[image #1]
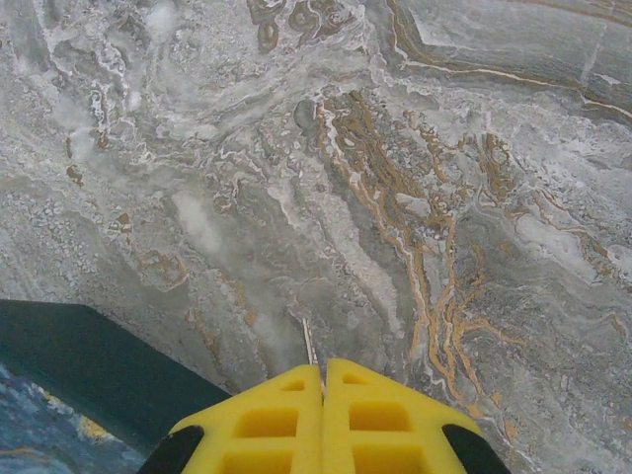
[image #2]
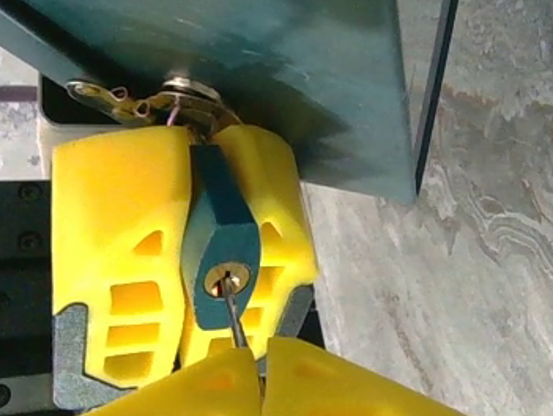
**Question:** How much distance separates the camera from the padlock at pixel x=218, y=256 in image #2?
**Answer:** Roughly 4.5 in from the viewpoint.

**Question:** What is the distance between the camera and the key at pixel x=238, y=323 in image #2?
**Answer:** That's 5.0 in.

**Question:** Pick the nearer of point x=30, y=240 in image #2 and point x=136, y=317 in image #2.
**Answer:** Closer: point x=136, y=317 in image #2

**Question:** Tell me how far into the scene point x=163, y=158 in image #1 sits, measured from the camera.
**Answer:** I'd estimate 7.1 in.

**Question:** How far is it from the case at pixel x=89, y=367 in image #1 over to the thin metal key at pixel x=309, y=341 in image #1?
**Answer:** roughly 3.2 in

